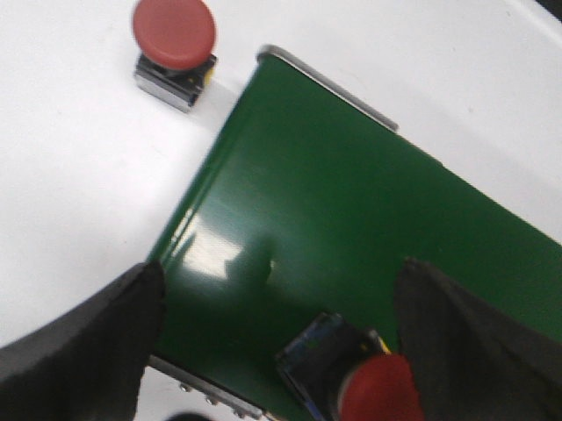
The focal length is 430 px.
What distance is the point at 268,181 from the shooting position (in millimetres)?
210

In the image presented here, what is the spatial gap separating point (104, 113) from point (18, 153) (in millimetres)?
52

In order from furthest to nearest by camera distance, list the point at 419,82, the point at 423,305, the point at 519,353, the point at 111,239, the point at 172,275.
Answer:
1. the point at 419,82
2. the point at 111,239
3. the point at 172,275
4. the point at 423,305
5. the point at 519,353

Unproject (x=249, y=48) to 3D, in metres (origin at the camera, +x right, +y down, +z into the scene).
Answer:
(-0.021, -0.095, 0.289)

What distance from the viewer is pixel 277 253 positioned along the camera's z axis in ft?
0.681

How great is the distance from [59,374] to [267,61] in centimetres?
17.8

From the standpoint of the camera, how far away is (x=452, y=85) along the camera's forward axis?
0.328 m

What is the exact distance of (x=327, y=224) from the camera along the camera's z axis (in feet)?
0.708

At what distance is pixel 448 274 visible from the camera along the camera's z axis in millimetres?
230

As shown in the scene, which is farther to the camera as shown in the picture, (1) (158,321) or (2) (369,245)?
(2) (369,245)

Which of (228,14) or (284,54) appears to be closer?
(284,54)

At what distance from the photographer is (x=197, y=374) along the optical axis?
19.1 centimetres

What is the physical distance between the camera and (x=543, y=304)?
0.243 m

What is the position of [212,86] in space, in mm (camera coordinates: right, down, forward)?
(-45, -68, 279)

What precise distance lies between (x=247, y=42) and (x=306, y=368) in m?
0.207

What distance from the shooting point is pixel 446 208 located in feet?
0.767

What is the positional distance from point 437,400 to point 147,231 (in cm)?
20.2

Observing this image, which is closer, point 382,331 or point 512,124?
point 382,331

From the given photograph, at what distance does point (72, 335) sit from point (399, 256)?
177 mm

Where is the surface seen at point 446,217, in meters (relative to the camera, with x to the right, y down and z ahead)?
(0.089, 0.014, 0.233)

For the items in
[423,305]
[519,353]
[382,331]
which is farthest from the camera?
[382,331]

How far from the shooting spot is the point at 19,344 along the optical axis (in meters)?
0.073

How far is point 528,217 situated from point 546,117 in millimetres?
84
